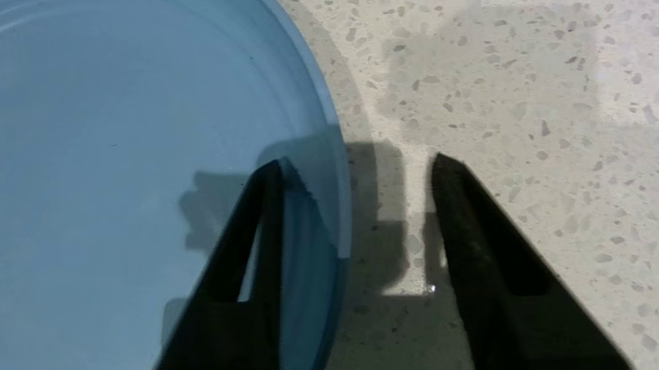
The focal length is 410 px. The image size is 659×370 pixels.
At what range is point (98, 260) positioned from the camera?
14.3cm

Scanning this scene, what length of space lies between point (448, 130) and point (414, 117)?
0.037 ft

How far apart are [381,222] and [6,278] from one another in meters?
0.135

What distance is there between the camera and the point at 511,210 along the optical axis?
123 mm

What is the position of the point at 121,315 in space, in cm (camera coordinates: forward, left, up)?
(13.9, 7.1, -4.5)

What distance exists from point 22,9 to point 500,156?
18.4 cm

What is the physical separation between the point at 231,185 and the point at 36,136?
78 mm

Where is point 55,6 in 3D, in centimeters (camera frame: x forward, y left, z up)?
(15.8, 10.5, 6.8)

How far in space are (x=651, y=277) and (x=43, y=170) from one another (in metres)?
0.202

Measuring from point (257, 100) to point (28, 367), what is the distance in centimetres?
12.2

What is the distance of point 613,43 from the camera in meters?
0.128

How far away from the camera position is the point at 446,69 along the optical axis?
134mm

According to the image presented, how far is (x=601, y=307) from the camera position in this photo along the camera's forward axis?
0.115 metres

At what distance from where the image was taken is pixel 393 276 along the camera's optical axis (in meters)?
0.124

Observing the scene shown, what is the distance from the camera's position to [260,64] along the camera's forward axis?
14.5 cm

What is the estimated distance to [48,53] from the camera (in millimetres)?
156

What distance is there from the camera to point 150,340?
0.447 feet

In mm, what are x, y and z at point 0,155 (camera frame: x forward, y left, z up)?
(153, 123, 11)
